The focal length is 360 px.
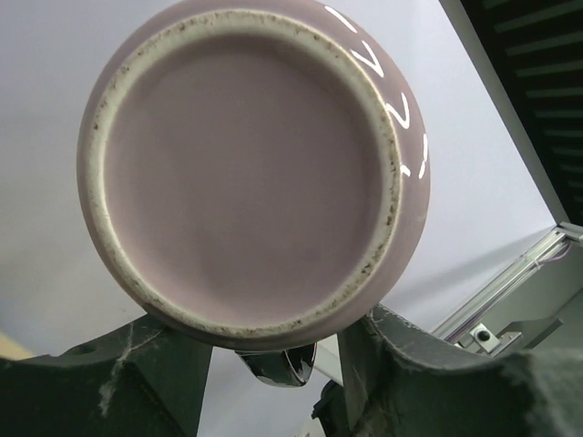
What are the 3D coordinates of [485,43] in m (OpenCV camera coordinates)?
(1.168, -1.102, 2.164)

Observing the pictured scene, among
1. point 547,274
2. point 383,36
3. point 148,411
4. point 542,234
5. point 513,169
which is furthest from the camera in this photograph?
point 547,274

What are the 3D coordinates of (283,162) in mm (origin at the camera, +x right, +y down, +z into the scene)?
(-3, -13, 76)

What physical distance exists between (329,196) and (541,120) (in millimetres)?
2755

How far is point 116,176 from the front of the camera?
79 mm

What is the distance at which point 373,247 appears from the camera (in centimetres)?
7.4

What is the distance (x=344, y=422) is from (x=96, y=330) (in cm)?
48.2

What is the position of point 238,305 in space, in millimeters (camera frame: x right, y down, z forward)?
(-13, 19, 80)

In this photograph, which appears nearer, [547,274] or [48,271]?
[48,271]

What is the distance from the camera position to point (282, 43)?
7.0 cm

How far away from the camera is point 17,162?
0.56 meters

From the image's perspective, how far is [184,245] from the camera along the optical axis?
0.265 feet

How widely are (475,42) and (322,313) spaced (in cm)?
263.5

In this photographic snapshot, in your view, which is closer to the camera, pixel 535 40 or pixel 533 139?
pixel 535 40

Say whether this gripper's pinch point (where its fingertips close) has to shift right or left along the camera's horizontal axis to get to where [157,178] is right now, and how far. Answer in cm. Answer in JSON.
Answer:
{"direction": "left", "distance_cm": 2.3}

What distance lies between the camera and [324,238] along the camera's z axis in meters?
0.08

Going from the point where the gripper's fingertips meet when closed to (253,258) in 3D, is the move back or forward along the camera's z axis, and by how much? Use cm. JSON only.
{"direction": "back", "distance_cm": 6.9}

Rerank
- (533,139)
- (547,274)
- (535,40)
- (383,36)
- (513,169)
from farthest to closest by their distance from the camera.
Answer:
(547,274) → (533,139) → (535,40) → (513,169) → (383,36)

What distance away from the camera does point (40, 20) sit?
0.52 meters

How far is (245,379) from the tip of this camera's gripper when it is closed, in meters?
0.68

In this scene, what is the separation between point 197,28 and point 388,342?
7.6 cm

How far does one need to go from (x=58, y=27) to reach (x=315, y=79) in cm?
63.8

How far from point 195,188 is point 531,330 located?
825mm

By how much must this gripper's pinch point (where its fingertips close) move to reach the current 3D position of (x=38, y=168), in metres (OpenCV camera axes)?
(-0.408, -0.110, 0.419)

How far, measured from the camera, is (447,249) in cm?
75.0

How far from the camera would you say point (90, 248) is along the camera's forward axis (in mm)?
613

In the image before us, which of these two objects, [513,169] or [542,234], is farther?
[542,234]
